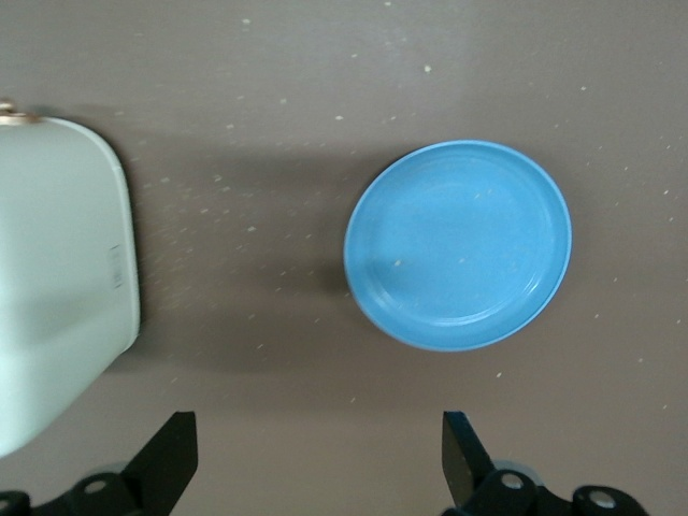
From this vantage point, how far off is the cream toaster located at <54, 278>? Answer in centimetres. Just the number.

28.5

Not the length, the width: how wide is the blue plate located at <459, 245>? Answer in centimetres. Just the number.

19.8

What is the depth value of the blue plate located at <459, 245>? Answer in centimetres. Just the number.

38.4

